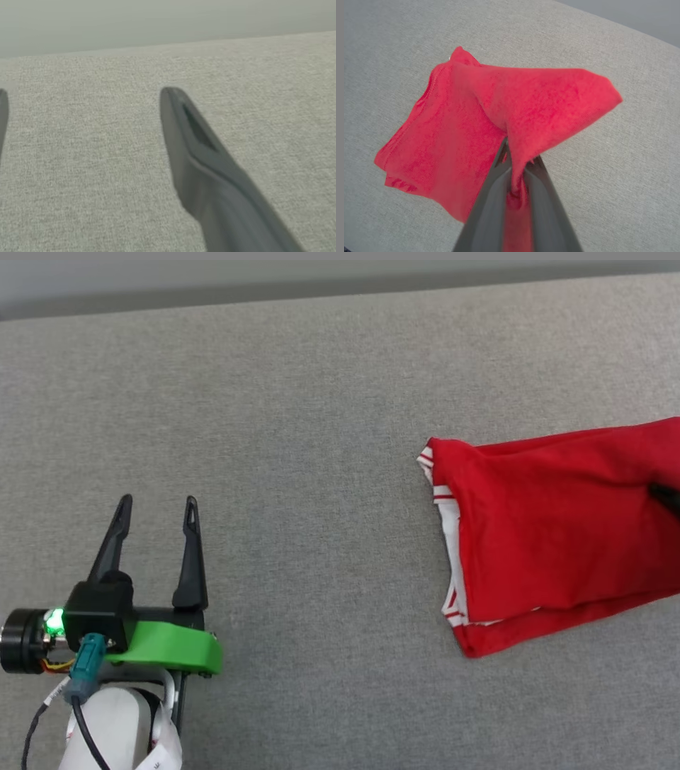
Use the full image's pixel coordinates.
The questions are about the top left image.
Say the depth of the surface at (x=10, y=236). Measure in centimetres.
~20 centimetres
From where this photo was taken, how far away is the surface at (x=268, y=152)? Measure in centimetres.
~28 centimetres
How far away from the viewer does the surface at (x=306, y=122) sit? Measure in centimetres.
~31 centimetres
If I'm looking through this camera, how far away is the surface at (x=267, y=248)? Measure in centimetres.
~7 centimetres
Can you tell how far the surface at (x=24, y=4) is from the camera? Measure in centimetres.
~54 centimetres
